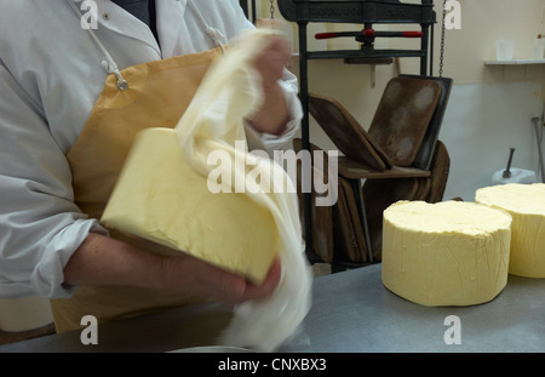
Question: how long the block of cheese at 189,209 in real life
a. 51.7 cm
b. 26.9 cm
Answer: b.

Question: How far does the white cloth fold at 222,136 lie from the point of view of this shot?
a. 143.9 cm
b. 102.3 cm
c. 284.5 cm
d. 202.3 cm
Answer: b.

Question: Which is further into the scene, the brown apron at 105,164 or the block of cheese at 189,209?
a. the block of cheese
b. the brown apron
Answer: b.

